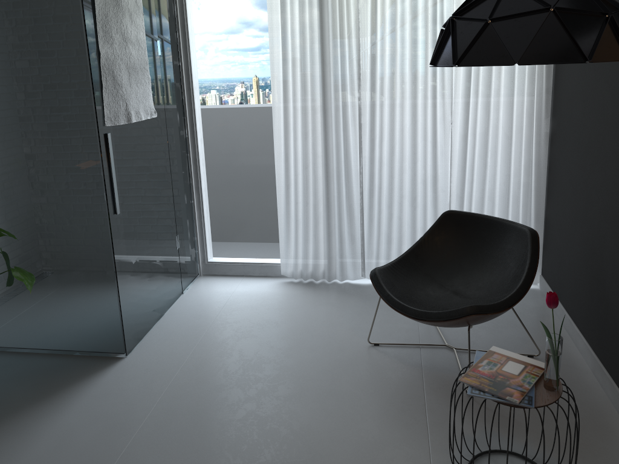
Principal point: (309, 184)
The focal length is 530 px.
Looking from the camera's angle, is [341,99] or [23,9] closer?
[23,9]

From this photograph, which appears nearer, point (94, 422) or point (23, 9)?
point (94, 422)

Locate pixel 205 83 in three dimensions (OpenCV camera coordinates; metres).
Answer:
(-0.76, -0.73, 3.89)

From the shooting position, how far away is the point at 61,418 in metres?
2.52

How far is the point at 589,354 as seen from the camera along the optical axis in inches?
109

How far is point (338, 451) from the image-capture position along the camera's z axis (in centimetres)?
224

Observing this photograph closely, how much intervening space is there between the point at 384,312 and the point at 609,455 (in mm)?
1505

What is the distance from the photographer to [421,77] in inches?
140

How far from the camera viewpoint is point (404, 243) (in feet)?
12.5

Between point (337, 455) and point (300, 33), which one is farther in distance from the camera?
point (300, 33)

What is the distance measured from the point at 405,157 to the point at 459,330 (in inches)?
46.9

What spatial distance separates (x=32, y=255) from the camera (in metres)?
2.98

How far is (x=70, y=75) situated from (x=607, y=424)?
3008mm

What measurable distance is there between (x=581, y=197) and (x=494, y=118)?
2.74 feet

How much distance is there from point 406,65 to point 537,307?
5.88 feet

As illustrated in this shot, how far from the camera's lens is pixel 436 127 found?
358cm

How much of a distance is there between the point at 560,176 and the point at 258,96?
81.9 inches

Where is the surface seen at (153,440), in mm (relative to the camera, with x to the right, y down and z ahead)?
(-688, 1127, 2352)

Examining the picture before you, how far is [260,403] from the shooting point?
2.57 m

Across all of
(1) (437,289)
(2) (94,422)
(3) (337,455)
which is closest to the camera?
(3) (337,455)

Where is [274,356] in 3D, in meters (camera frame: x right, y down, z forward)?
(-0.19, 0.96, 2.98)

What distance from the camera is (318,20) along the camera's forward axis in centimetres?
356

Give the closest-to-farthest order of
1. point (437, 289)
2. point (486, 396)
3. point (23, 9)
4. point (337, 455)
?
point (486, 396), point (337, 455), point (23, 9), point (437, 289)
